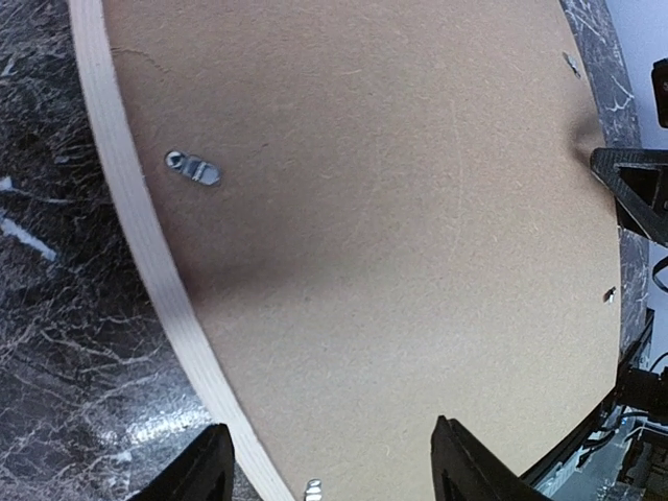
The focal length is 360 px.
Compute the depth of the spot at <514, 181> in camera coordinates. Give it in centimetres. 18.9 centimetres
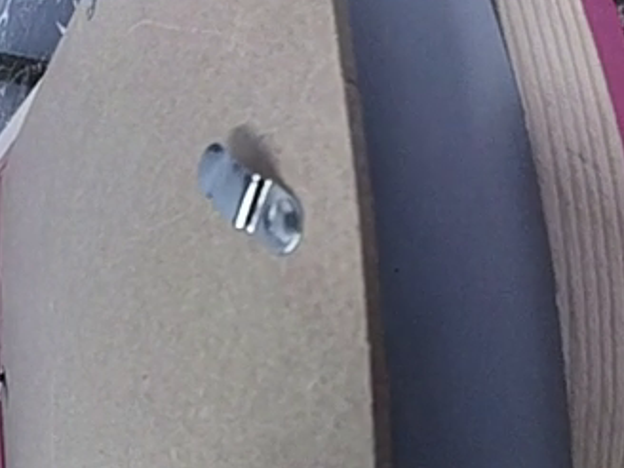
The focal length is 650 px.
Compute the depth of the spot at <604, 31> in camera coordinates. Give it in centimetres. 10.1 centimetres
